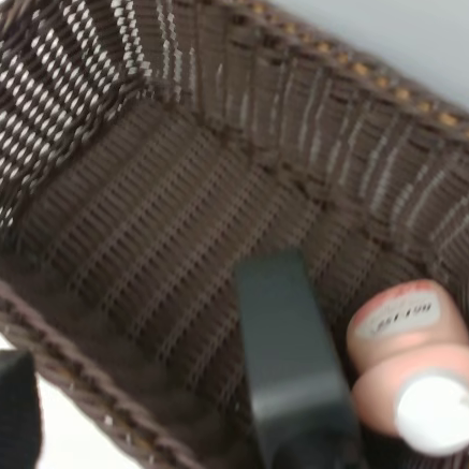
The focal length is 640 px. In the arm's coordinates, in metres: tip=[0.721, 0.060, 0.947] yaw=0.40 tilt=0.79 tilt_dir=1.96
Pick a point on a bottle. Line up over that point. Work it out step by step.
Bottle: at (423, 382)
Spot straight below the gripper: (287, 429)
Gap right in the picture ≈ 0.045 m
Gap up in the picture ≈ 0.014 m
Picture right, in the arm's axes = (cos(yaw), sin(yaw)) = (cos(0.40), sin(0.40)) = (0.921, 0.389)
Picture up, in the arm's axes = (-sin(yaw), cos(yaw)) = (-0.389, 0.921)
Move = gap right · picture right + gap up · picture up = 0.045 · (0.921, 0.389) + 0.014 · (-0.389, 0.921) = (0.036, 0.030) m
Goal = tip + move = (0.721, 0.060) + (0.036, 0.030) = (0.757, 0.090) m
Length of the move = √(0.036² + 0.030²) = 0.047 m
Lined up to begin with (within 0.02 m)? 0.047 ≥ 0.02, so no
